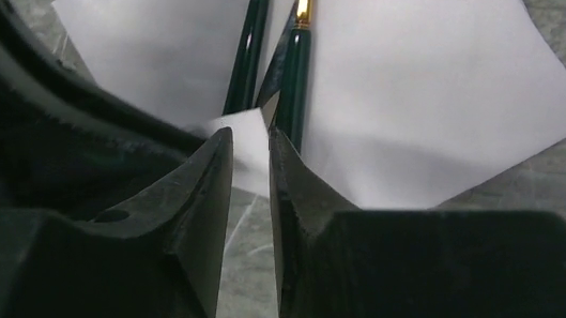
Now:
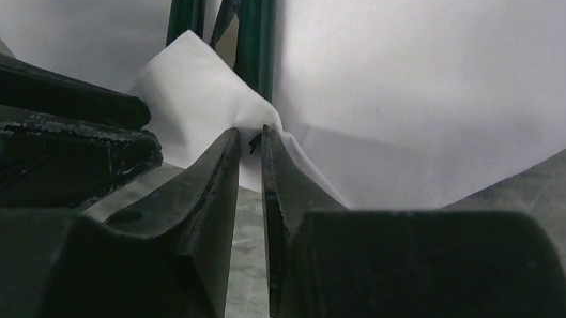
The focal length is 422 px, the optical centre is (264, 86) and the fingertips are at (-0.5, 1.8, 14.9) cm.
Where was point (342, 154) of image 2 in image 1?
[353, 176]
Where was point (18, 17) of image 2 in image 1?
[116, 67]
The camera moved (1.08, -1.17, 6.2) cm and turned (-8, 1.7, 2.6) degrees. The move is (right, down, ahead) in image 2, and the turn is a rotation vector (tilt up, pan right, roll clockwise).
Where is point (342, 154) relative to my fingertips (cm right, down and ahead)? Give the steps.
In image 1: (353, 176)
Lens distortion: small
Without the rotation = (353, 176) rotated by (8, -1.7, -2.6) degrees = (341, 112)
Shift in y = 112 − 154 = -42 px
Pixels from centre = 112 − 86 = 26 px
Depth = (focal length × move down − pixels from centre × move ahead) / shift = (422 × (-1.17) − 26 × 6.2) / (-42) = (-493.74 − 161.2) / (-42) = -654.94 / (-42) = 15.6 cm
Right of the camera = (x − centre x) × depth / focal length = (342 − 264) × 15.6 / 422 = 2.9 cm
Down from the camera = (y − centre y) × depth / focal length = (154 − 86) × 15.6 / 422 = 2.5 cm
From the fingertips = (right, down, depth) − fingertips = (2.9, 2.5, 15.6) − (-0.5, 1.8, 14.9) = (3.4, 0.7, 0.7) cm
Between the fingers? maybe
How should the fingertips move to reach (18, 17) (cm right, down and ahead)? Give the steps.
In image 1: (116, 67)
Lens distortion: small
Without the rotation = (116, 67) rotated by (8, -1.7, -2.6) degrees = (97, 14)
Shift in x = 97 − 18 = 79 px
Pixels from centre = 97 − 264 = -167 px
Depth = (focal length × move right − pixels from centre × move ahead) / shift = (422 × 1.08 − (-167) × 6.2) / 79 = (455.76 − (-1035.4)) / 79 = 1491.16 / 79 = 18.9 cm
Right of the camera = (x − centre x) × depth / focal length = (18 − 264) × 18.9 / 422 = -11.0 cm
Down from the camera = (y − centre y) × depth / focal length = (17 − 86) × 18.9 / 422 = -3.1 cm
From the fingertips = (right, down, depth) − fingertips = (-11.0, -3.1, 18.9) − (-0.5, 1.8, 14.9) = (-10.5, -4.9, 4.0) cm
Between the fingers? no
